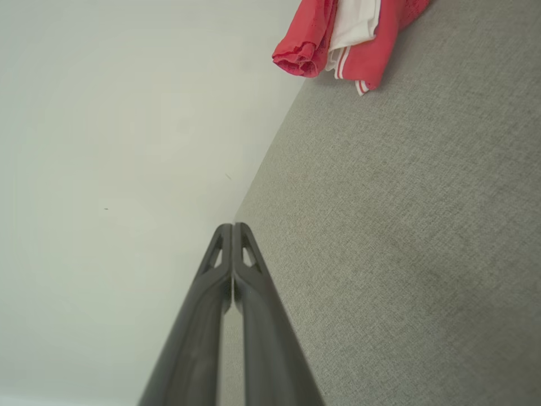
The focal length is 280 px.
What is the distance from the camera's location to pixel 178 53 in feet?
1.67

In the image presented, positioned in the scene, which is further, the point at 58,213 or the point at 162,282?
the point at 162,282

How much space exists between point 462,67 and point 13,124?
0.73m

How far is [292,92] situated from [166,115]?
264 mm

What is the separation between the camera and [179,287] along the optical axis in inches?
31.06

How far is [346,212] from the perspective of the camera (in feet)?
0.77

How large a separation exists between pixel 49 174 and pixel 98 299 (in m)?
0.40

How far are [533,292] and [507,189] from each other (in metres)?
0.05

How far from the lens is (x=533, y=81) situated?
0.15 meters

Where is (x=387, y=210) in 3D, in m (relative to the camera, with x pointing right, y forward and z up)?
(0.080, 0.201, -0.005)

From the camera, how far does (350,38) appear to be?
23.3cm

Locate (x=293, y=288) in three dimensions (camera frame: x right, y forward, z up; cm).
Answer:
(2.1, 26.7, -8.1)

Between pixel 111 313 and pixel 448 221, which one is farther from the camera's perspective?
pixel 111 313

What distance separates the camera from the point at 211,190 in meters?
0.66

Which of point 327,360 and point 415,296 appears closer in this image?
point 415,296

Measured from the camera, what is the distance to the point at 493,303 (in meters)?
0.14

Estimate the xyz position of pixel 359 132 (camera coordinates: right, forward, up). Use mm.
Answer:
(79, 257, 63)

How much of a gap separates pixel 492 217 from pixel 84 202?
723mm

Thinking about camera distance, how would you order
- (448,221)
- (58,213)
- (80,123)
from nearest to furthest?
(448,221)
(80,123)
(58,213)

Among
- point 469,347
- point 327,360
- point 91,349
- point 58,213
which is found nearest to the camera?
point 469,347

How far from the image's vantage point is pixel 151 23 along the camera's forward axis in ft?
1.57

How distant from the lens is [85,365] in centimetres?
89.5

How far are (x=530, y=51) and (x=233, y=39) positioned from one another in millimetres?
473
